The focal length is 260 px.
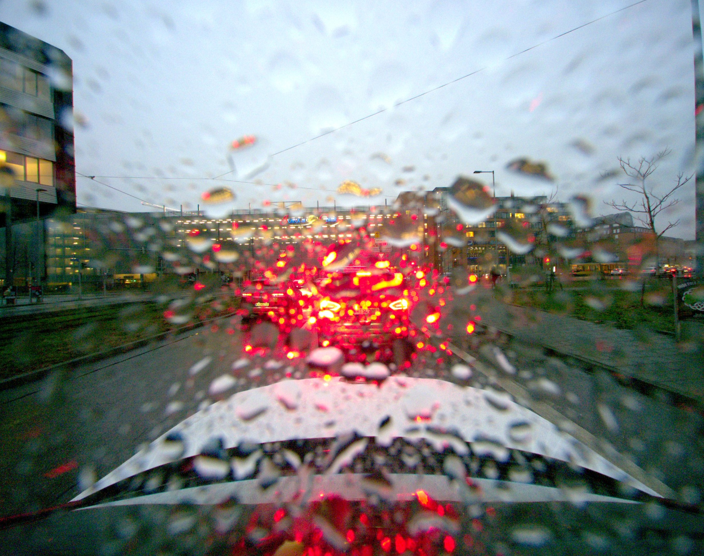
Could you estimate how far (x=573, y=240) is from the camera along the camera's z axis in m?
14.4

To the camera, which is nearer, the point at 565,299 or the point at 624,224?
the point at 624,224

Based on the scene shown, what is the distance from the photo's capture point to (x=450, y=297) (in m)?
15.9

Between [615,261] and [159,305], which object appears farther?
[615,261]

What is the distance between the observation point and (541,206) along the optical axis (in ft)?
48.7

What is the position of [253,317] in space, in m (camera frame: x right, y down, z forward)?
(-3.87, 1.49, 9.80)

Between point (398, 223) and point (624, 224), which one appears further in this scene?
point (398, 223)

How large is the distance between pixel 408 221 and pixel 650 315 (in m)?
20.5

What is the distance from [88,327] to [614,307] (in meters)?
17.0

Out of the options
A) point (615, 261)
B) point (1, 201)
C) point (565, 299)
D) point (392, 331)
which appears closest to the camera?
point (392, 331)

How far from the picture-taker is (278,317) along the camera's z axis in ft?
32.7

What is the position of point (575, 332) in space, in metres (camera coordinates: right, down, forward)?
(5.08, 1.30, 6.14)

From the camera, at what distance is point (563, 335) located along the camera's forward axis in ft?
19.8

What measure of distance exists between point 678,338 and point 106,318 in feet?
56.6

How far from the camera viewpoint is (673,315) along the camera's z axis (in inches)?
204

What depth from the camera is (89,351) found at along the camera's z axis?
5.34m

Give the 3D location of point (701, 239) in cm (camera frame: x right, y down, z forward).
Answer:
(646, -69, 494)

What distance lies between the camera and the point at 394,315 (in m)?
4.81

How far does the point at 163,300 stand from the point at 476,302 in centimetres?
2284

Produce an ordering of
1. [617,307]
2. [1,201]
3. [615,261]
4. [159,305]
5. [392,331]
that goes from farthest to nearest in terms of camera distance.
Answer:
[615,261]
[1,201]
[159,305]
[617,307]
[392,331]

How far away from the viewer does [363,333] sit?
4791mm

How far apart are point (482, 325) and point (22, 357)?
10.5 m

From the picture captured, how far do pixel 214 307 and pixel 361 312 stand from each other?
11436 mm
